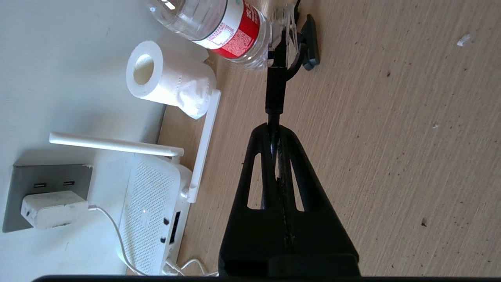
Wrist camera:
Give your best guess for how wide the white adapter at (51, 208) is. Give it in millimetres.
Probably around 50 millimetres.
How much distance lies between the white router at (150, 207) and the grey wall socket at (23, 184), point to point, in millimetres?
Around 174 millimetres.
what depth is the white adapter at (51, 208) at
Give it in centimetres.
About 32.7 centimetres from the camera.
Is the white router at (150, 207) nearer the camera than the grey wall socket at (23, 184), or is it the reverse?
The nearer one is the grey wall socket.
